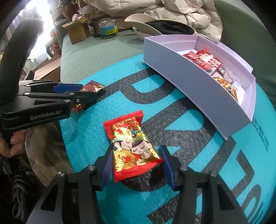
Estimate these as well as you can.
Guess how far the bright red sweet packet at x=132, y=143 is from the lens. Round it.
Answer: 0.11 m
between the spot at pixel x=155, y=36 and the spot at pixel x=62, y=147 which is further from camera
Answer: the spot at pixel x=155, y=36
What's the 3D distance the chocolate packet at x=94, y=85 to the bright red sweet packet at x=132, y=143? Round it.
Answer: 0.12 m
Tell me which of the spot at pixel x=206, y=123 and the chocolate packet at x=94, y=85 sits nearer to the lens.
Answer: the spot at pixel x=206, y=123
